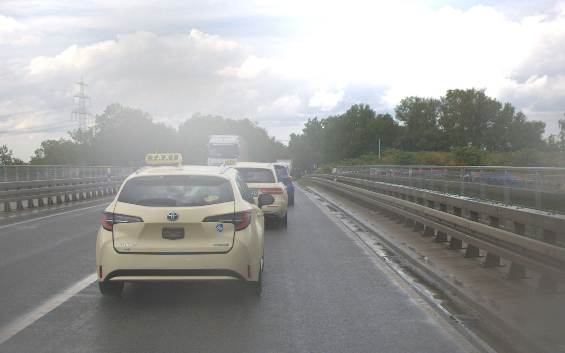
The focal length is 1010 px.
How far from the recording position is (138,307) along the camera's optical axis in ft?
33.3

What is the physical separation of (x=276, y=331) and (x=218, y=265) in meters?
1.18

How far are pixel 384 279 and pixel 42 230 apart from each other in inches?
414

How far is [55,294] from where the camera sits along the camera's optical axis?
1149 cm

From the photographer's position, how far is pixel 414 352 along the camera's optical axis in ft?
26.2

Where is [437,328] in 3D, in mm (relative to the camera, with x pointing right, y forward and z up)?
(1429, 9175, -1406)

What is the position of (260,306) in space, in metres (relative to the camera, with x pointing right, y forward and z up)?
(-0.21, 10.13, -1.33)

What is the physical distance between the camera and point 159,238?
10.0 metres

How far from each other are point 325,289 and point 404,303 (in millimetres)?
1359

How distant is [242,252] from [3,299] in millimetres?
2868

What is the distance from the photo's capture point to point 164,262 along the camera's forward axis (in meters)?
9.89

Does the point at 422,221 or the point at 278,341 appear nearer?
the point at 278,341

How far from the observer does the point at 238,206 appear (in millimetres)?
10190

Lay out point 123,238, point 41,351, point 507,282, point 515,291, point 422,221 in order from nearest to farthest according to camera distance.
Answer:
point 41,351 < point 123,238 < point 515,291 < point 507,282 < point 422,221

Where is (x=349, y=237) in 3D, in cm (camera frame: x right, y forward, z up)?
(133, 1962, -126)

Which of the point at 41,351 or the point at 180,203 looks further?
the point at 180,203

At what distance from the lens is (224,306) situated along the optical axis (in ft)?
33.9

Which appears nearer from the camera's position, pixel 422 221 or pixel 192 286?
pixel 192 286

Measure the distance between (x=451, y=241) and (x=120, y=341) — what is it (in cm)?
965

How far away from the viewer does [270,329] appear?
9.10m

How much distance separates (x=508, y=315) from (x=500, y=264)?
3740mm

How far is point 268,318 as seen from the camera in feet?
32.4

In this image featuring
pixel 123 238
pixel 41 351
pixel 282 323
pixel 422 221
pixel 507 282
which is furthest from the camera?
pixel 422 221
